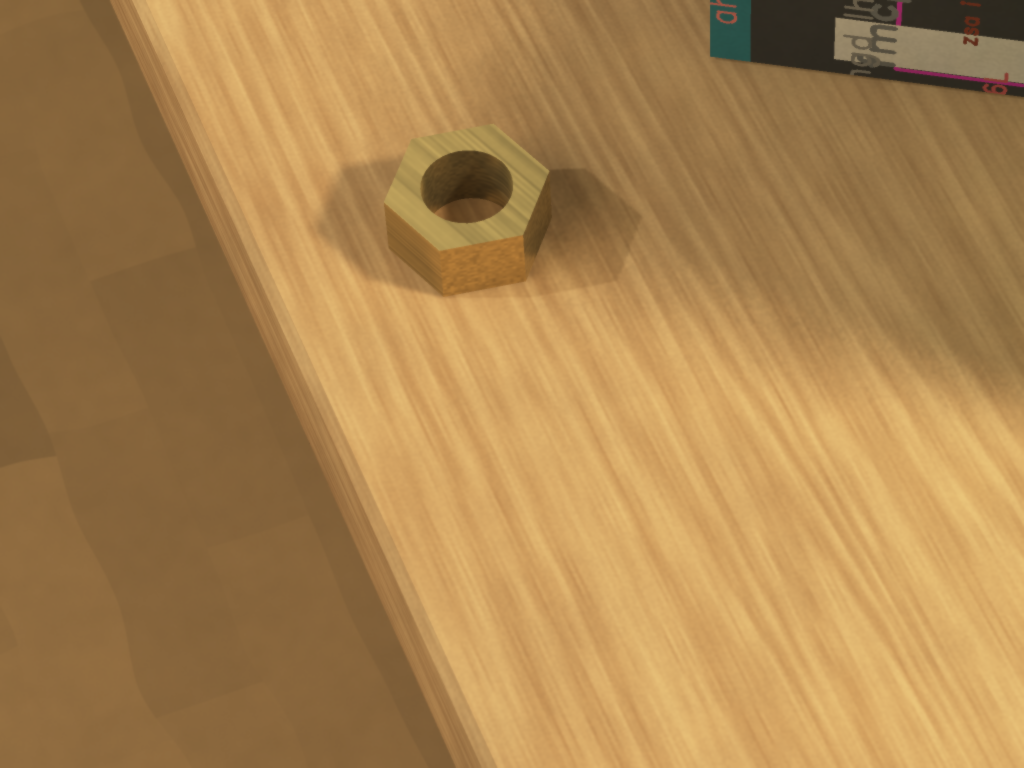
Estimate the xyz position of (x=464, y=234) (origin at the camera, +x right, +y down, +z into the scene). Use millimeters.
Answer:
(-8, -26, 713)

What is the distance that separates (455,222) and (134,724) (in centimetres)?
82.0

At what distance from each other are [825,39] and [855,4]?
12 millimetres

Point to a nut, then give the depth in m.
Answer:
(465, 176), 0.730 m

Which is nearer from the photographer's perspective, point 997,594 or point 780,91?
point 997,594

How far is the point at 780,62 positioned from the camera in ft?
2.456

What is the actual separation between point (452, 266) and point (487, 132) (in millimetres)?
27

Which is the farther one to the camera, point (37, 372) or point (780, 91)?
point (37, 372)

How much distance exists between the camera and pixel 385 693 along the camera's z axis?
59.61 inches

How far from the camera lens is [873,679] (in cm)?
67.3

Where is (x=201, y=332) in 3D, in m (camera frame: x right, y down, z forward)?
(-0.122, -0.020, 1.614)

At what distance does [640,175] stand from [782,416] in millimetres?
58

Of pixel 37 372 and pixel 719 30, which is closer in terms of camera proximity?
pixel 719 30

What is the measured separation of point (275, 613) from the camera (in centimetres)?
153.7

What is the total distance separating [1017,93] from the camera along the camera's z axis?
2.436 ft

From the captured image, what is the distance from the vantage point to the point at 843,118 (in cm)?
74.3

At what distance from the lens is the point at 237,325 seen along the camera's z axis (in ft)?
5.301

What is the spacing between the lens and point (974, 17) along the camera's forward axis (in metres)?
0.728
